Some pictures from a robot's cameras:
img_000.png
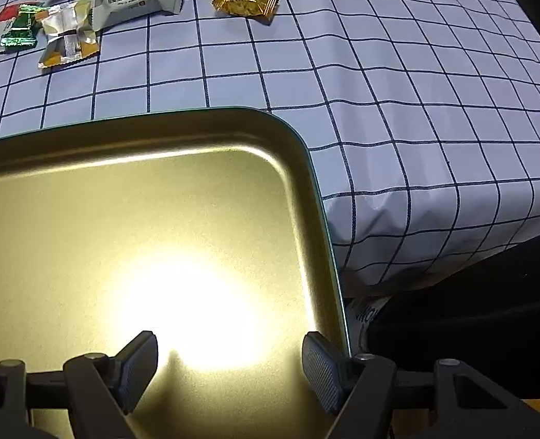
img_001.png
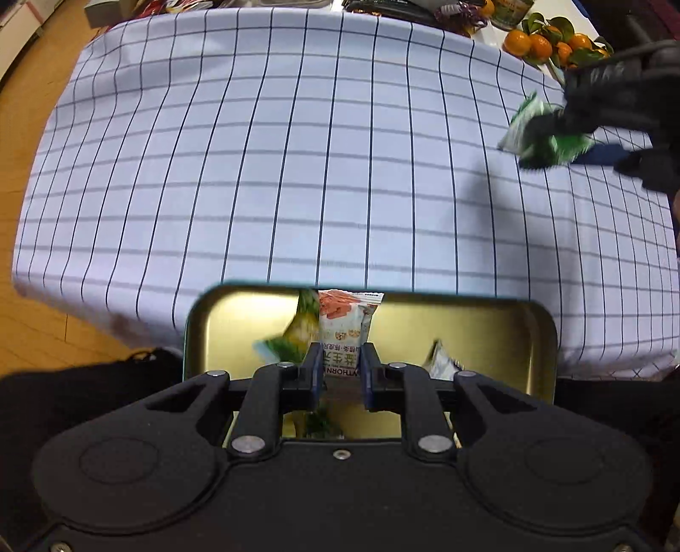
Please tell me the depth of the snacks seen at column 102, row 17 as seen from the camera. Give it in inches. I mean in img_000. 10.2
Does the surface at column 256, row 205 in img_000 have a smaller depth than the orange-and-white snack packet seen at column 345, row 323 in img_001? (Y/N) N
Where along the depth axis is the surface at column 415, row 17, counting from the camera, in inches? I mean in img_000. 12.4
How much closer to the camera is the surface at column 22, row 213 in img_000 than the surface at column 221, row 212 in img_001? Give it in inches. 2.9
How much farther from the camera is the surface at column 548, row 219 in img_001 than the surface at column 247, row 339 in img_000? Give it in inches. 3.8
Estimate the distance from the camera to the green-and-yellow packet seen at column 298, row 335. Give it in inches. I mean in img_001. 8.5
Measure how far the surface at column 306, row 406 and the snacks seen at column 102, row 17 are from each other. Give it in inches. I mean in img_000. 12.1
